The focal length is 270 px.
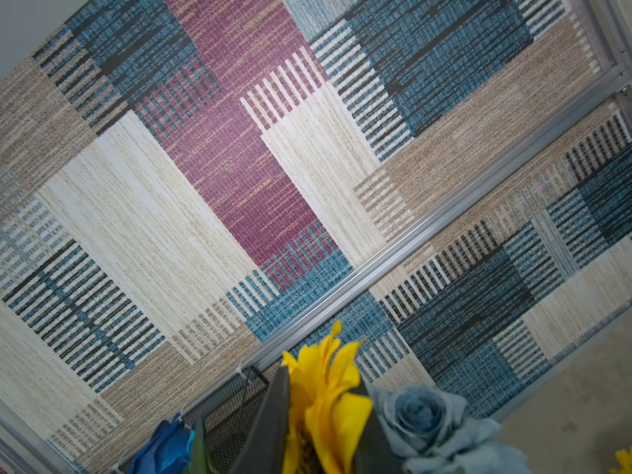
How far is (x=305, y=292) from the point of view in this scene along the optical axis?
49.5 cm

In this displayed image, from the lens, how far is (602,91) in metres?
0.434

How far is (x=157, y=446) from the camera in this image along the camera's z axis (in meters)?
0.236

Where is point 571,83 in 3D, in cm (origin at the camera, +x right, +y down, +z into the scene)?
(46.5, -26.2, 45.1)

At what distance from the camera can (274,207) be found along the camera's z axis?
0.457 metres

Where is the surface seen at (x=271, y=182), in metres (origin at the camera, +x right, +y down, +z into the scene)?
(-0.073, -0.087, 0.448)

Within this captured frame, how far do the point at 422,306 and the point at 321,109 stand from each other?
15.28 inches

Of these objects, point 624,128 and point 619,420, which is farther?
point 624,128

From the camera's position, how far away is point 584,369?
465 mm

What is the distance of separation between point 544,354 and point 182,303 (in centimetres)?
70.6

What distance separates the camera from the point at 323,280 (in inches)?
19.40

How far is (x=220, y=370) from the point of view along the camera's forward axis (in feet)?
1.659

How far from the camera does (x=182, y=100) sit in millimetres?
416

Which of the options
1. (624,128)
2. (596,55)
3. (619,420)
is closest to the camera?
(619,420)

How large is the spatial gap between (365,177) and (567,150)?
39.5cm

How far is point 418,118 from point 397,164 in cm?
8.1

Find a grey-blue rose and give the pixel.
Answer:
(422,414)

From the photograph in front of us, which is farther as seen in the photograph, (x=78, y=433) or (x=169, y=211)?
(x=78, y=433)

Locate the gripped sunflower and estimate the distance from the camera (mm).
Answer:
[327,410], 75 mm
